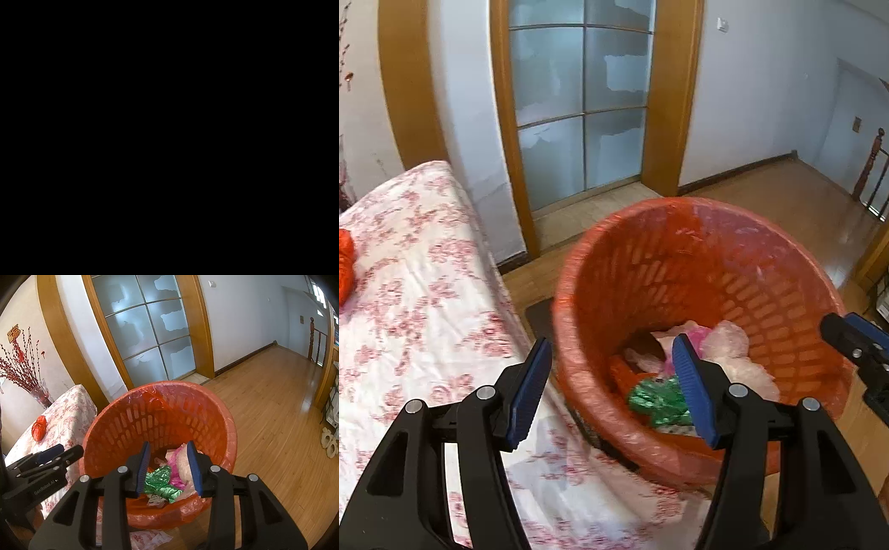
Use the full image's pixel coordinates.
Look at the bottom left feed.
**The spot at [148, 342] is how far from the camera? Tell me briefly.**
The depth of the spot at [148, 342] is 124.7 cm.

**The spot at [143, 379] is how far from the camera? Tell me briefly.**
The depth of the spot at [143, 379] is 146.6 cm.

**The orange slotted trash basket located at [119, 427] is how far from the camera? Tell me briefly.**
The depth of the orange slotted trash basket located at [119, 427] is 31.0 cm.

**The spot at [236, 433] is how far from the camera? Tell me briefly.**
The depth of the spot at [236, 433] is 15.7 cm.

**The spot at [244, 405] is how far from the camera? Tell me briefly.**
The depth of the spot at [244, 405] is 116.1 cm.

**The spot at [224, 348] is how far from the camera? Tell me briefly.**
The depth of the spot at [224, 348] is 144.1 cm.

